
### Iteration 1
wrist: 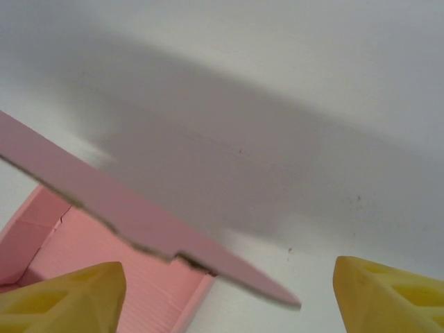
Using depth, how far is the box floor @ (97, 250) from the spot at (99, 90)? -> Approximately 15.7 centimeters.
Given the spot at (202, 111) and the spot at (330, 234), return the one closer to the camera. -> The spot at (330, 234).

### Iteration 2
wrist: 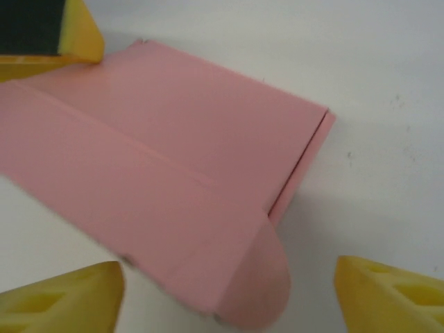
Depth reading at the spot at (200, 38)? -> Approximately 26.2 centimeters.
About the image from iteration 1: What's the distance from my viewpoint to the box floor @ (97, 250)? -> Approximately 22.9 centimeters.
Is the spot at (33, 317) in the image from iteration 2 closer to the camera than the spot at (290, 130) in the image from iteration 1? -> Yes.
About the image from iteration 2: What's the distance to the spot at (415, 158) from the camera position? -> Approximately 18.9 centimeters.
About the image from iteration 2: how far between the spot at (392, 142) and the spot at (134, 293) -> Approximately 20.0 centimeters.
